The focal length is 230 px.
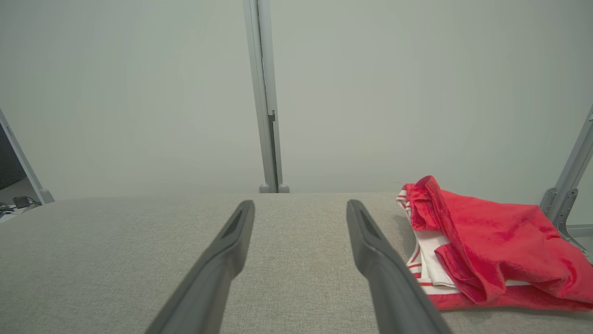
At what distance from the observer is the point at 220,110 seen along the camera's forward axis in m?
0.77

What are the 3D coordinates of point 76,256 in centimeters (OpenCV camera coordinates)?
(-34.5, 11.3, 34.6)

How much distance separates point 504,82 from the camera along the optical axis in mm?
648

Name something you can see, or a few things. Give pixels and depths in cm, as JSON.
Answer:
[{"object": "garment", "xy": [482, 241], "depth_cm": 26.3}]

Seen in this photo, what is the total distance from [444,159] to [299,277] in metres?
0.72

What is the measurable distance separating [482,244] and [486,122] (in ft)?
2.11

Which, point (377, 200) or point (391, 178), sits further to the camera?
point (391, 178)

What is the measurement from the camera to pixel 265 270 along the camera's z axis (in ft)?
1.00

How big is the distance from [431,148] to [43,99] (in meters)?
1.39

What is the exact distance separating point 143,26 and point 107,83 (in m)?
0.23

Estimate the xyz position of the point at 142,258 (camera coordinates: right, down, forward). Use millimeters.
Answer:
(-226, 109, 334)

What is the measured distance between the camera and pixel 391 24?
24.58 inches

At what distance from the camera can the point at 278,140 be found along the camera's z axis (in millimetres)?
796

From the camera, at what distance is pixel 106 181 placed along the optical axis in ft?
3.01

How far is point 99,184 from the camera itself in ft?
3.04

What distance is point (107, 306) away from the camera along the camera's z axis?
264mm

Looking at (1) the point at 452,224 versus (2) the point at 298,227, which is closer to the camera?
(1) the point at 452,224

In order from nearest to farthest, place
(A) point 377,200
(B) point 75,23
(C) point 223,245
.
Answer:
1. (C) point 223,245
2. (A) point 377,200
3. (B) point 75,23
